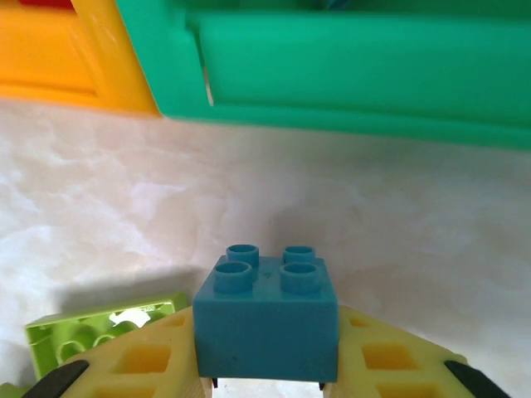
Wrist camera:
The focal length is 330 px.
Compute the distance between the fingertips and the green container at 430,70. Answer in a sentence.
That's about 3.0in.
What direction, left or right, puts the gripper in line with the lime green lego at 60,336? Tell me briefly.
left
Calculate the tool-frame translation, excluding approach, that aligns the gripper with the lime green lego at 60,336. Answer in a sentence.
It's 3.3in to the left and 1.3in down.
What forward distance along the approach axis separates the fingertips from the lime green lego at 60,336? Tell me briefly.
1.0in or so.
